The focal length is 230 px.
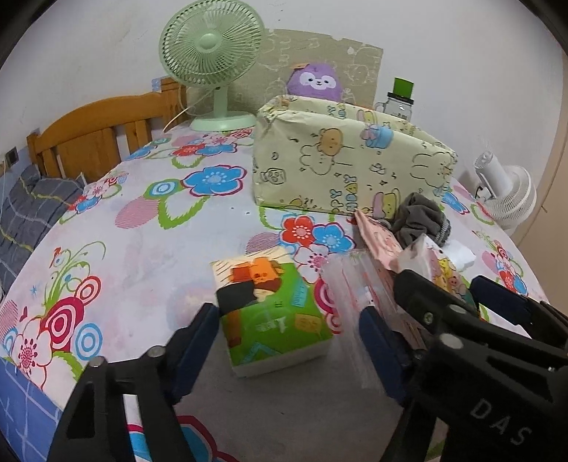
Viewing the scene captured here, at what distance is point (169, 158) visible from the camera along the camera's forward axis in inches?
12.88

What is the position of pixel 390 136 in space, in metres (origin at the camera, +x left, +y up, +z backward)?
(-0.089, 0.081, -0.165)

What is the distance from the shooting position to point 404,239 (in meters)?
0.185

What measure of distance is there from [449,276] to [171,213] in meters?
0.238

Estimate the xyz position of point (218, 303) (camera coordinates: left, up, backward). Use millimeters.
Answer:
(34, -38, -112)

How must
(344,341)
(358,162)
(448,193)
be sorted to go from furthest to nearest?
(448,193) > (358,162) > (344,341)

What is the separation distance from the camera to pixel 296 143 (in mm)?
178

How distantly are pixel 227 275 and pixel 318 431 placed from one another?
101 millimetres

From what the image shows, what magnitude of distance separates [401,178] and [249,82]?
559mm

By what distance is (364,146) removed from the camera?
17.4cm

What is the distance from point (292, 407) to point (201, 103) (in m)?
0.720

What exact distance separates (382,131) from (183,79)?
0.418m

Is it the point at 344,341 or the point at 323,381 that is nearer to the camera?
the point at 323,381

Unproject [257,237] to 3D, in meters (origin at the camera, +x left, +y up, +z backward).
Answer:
(0.023, -0.005, -0.192)

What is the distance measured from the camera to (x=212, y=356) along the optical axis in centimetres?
11.0

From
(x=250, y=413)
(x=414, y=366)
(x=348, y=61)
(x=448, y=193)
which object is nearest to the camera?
(x=414, y=366)

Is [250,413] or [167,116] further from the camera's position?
[167,116]

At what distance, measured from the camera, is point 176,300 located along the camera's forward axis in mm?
137

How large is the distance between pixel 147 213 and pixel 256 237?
0.409 ft

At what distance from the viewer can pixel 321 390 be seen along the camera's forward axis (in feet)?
0.326

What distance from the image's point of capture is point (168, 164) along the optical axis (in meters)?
0.308

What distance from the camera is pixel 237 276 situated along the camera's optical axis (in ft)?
0.410

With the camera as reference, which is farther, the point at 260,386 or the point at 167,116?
the point at 167,116
